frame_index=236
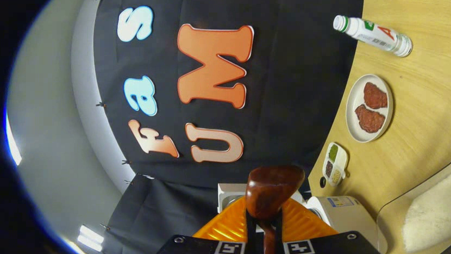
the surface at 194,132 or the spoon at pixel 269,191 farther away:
surface at 194,132
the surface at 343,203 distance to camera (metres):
0.33
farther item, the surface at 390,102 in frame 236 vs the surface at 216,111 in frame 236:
surface at 216,111 in frame 236
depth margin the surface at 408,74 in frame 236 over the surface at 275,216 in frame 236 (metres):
0.11
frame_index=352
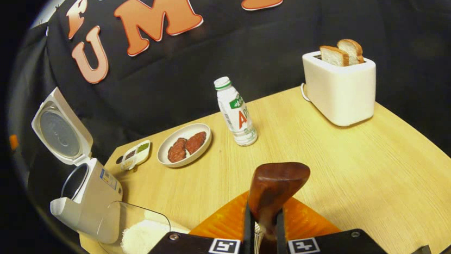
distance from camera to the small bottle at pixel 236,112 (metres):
0.40
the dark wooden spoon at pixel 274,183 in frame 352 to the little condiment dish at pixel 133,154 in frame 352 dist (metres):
0.75
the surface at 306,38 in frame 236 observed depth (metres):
0.51
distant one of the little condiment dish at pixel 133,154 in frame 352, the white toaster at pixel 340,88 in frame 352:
little condiment dish
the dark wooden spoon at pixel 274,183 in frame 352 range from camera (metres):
0.08
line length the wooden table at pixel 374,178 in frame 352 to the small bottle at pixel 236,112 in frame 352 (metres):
0.33
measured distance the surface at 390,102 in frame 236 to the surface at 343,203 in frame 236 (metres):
0.31
